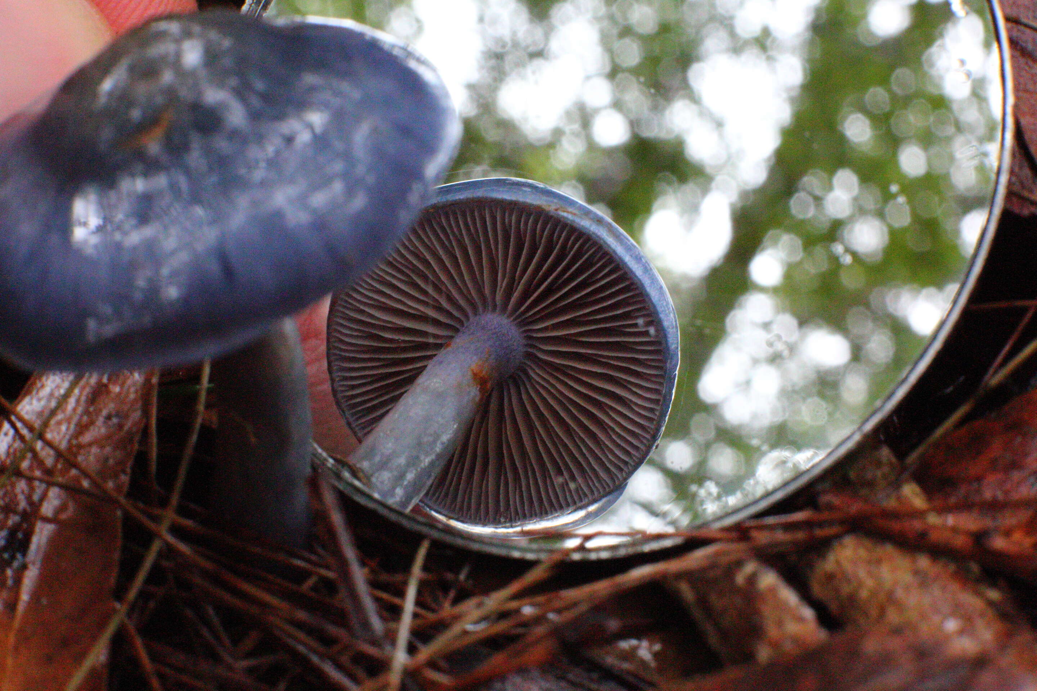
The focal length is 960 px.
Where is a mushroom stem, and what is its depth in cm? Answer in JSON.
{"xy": [263, 437], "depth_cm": 9.2}
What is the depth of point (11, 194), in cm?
8.0
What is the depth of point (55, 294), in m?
0.075
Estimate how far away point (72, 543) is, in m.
0.090
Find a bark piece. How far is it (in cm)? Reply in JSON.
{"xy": [750, 611], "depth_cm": 8.1}
